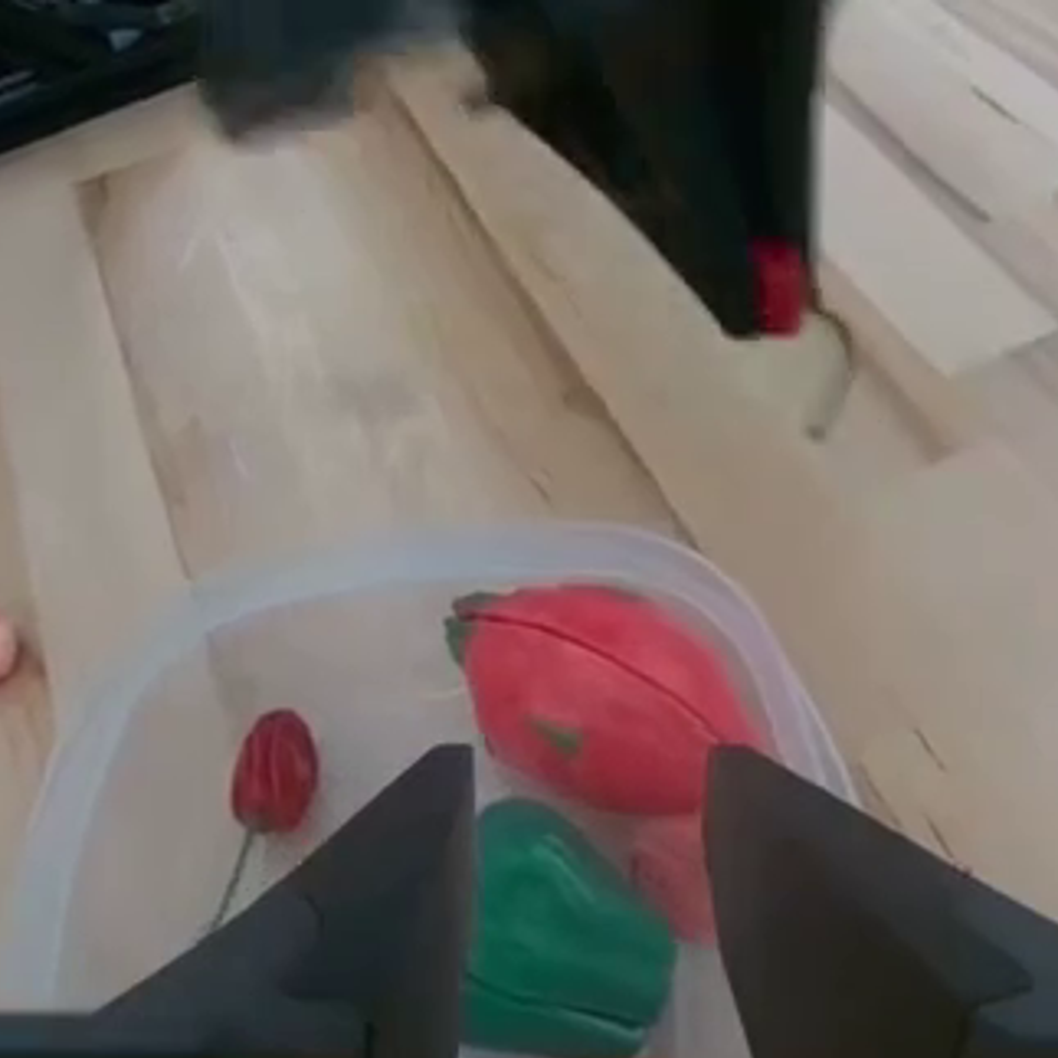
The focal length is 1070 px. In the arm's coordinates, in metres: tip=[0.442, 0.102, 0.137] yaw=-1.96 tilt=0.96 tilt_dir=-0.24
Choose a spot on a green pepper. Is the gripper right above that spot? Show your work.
Green pepper: pixel (561, 935)
Where the gripper would land: (690, 1048)
Error right in the image: about -0.020 m
Error up in the image: about 0.012 m
Image right, in the arm's axes = (cos(yaw), sin(yaw)) = (cos(-1.96), sin(-1.96)) = (-0.379, -0.925)
Image up, in the arm's axes = (-sin(yaw), cos(yaw)) = (0.925, -0.379)
Move = error right * image right + error up * image up = -0.020 * (-0.379, -0.925) + 0.012 * (0.925, -0.379) = (0.019, 0.014) m
Goal = tip + move = (0.442, 0.102) + (0.019, 0.014) = (0.461, 0.116) m
Length of the move = sqrt(0.019^2 + 0.014^2) = 0.024 m
Lined up (within 0.02 m)? 0.024 >= 0.02, so no
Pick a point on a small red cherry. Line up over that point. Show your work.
Small red cherry: pixel (270, 771)
Where the gripper would land: (690, 1048)
Error right in the image: about -0.092 m
Error up in the image: about 0.060 m
Image right, in the arm's axes = (cos(yaw), sin(yaw)) = (cos(-1.96), sin(-1.96)) = (-0.379, -0.925)
Image up, in the arm's axes = (-sin(yaw), cos(yaw)) = (0.925, -0.379)
Move = error right * image right + error up * image up = -0.092 * (-0.379, -0.925) + 0.060 * (0.925, -0.379) = (0.090, 0.062) m
Goal = tip + move = (0.442, 0.102) + (0.090, 0.062) = (0.532, 0.164) m
Length of the move = sqrt(0.090^2 + 0.062^2) = 0.109 m
Lined up already (within 0.02 m)? 0.109 >= 0.02, so no
